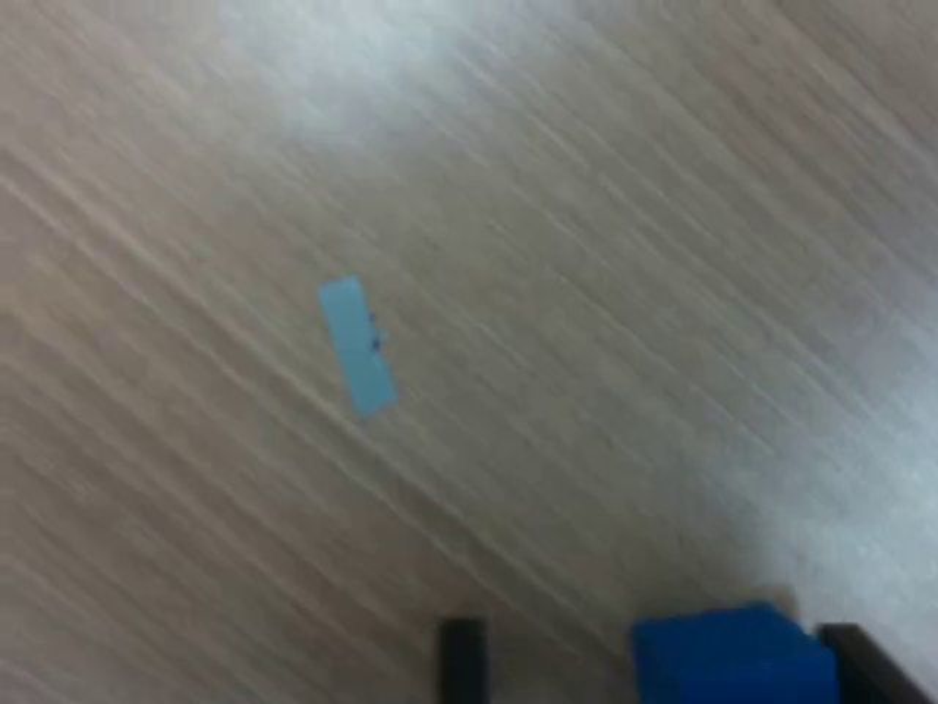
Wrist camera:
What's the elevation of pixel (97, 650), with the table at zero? 0.0 centimeters
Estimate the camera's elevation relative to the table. 15.6 centimeters
